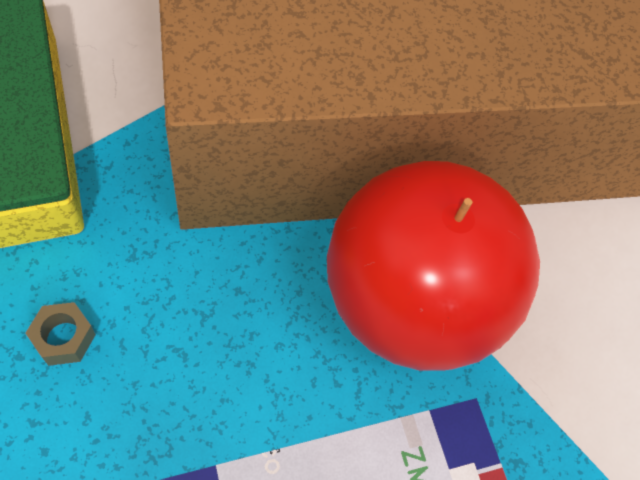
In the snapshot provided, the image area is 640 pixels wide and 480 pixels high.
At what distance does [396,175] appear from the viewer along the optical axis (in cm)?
23.0

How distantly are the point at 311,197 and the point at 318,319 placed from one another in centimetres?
4.8

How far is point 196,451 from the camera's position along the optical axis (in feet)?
0.784

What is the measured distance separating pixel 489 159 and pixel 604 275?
0.254 feet

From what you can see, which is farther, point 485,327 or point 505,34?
point 505,34

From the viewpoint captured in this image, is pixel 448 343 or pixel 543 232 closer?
pixel 448 343

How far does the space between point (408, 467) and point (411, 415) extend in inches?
0.73

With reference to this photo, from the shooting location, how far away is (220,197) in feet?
0.851

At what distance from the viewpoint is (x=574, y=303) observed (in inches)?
11.15

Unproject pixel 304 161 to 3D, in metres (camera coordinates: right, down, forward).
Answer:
(-0.006, -0.028, 0.246)

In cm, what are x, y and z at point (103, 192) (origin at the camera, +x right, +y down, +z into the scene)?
(-8.9, -1.9, 28.2)

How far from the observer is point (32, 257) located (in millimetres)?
265

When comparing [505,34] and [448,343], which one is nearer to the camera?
[448,343]

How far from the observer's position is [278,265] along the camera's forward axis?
0.275 m

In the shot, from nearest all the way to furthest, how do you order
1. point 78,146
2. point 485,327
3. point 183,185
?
point 485,327
point 183,185
point 78,146

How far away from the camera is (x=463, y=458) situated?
0.248m

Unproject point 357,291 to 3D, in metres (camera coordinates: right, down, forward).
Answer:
(0.012, 0.017, 0.221)

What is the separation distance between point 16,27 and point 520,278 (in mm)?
217

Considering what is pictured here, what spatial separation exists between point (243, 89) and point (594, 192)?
166mm

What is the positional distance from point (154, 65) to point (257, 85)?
109 millimetres

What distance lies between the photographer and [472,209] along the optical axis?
0.217 meters

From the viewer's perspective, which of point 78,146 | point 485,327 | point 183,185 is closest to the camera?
point 485,327

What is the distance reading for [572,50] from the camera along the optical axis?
251 millimetres
